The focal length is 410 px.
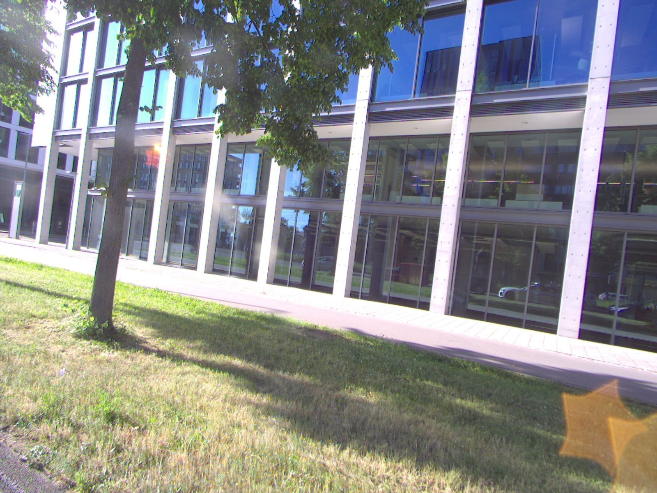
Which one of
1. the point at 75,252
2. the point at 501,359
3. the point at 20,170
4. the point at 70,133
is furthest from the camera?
the point at 20,170

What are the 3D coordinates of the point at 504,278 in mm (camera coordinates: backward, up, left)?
(-14653, -1109, -6255)

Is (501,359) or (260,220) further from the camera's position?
(260,220)

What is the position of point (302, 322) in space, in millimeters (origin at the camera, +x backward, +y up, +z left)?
(-8952, -1623, 578)

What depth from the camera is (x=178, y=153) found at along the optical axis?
25649 millimetres

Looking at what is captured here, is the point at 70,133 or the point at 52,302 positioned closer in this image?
the point at 52,302

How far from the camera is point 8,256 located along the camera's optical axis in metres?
16.9

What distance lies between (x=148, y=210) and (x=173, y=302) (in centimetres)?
1712

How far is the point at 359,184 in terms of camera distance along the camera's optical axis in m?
15.6

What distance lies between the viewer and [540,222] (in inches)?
555

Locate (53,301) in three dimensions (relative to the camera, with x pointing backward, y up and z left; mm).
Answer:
(-7305, -980, 5109)

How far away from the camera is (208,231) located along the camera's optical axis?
1914 cm

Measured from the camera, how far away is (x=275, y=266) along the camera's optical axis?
17641mm

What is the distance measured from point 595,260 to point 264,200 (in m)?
13.7

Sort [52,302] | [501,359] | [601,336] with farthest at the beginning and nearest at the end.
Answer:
[601,336], [501,359], [52,302]

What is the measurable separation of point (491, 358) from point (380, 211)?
385 inches

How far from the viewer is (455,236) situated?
13816 millimetres

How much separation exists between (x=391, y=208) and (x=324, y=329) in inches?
356

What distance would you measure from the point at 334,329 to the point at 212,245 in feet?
39.9

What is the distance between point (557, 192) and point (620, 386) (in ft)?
28.2

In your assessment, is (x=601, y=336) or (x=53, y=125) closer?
(x=601, y=336)

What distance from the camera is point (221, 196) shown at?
19.5 m

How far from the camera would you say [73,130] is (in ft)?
84.9
